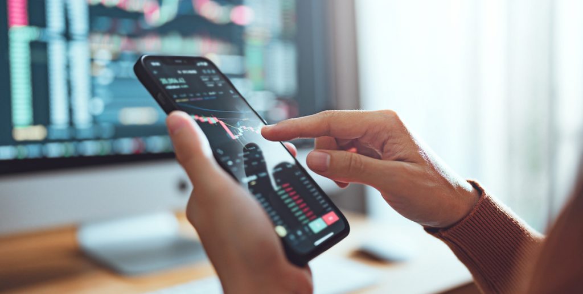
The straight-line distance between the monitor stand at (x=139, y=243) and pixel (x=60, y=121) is 22 cm.
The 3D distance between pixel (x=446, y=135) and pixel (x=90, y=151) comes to 71 cm.
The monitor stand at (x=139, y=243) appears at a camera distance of 90 cm.
